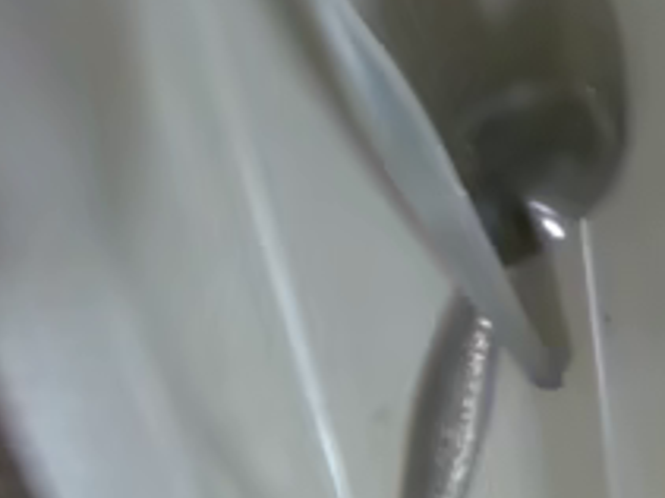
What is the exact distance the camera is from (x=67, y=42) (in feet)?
0.502

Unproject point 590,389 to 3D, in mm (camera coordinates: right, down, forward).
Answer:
(47, 25, 180)

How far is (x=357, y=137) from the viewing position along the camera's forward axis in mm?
161

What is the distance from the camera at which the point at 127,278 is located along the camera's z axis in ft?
0.565

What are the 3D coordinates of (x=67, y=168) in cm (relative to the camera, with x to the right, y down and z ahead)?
(-3.9, -1.2, 16.3)

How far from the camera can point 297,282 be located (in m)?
0.174

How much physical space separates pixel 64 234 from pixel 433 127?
6.1 centimetres

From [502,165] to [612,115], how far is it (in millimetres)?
19

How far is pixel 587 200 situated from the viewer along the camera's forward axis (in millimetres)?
160

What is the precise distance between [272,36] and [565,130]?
0.046 metres

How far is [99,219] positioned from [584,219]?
77mm

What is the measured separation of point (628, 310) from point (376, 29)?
0.213 ft

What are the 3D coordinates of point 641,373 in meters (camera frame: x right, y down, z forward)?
(0.055, 0.022, 0.176)

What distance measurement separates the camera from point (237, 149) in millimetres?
163

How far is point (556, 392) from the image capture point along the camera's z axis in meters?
0.183

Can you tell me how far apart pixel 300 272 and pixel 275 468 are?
41 mm

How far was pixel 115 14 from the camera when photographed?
151mm

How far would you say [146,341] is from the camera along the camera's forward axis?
178mm
